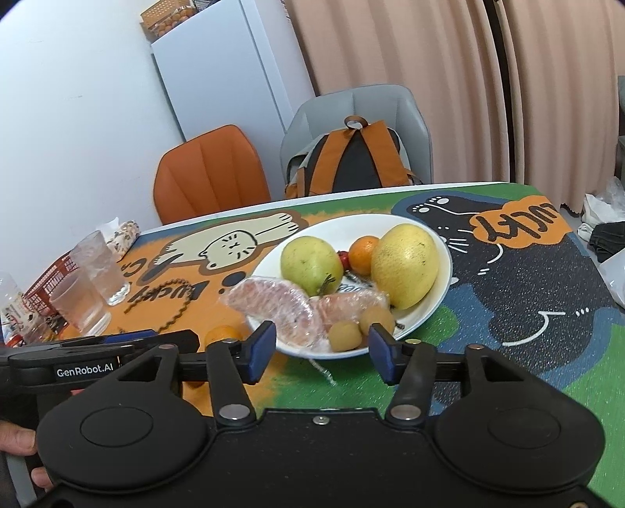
Which one is farther, camera-wise: the spot at (497, 247) or the spot at (548, 304)?
[a] the spot at (548, 304)
[b] the spot at (497, 247)
Answer: [b] the spot at (497, 247)
For this image, determine the depth of the spot at (260, 161).
[a] 1948 mm
[b] 1150 mm
Answer: [b] 1150 mm
Which lies at a shorter distance from the camera: the spot at (287, 357) or the spot at (428, 430)?
[a] the spot at (287, 357)
[b] the spot at (428, 430)
Answer: [b] the spot at (428, 430)
How much farther from the camera is the spot at (300, 34) than the spot at (306, 323)?
[a] 929 mm
[b] 503 mm
Answer: [a] 929 mm
How far is the spot at (260, 161) away from the spot at (306, 323)?
[a] 720 mm
[b] 1050 mm
[c] 339 mm
[d] 494 mm
Answer: [b] 1050 mm
Tell me the distance between the spot at (287, 357) and the spot at (428, 430).
[a] 63 mm
[b] 224 mm
[c] 119 mm
Answer: [b] 224 mm
Length of the straight line joining the spot at (548, 304) and the spot at (497, 247)?
[a] 102 mm
[b] 54 mm
Answer: [a] 102 mm
